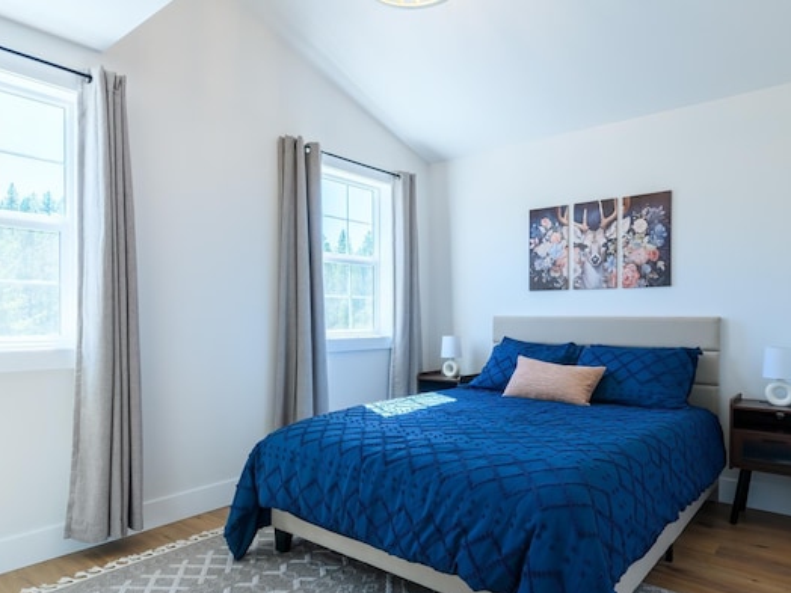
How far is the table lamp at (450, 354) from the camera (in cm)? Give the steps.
Edge pixels: (450, 335), (450, 378)
Real size ≈ 33.7 cm
Apparent size = 378 − 335 = 43 px
Focal length ≈ 560 px
Depth = focal length × real size ÷ apparent size = 560 × 33.7 ÷ 43 = 438.9 cm
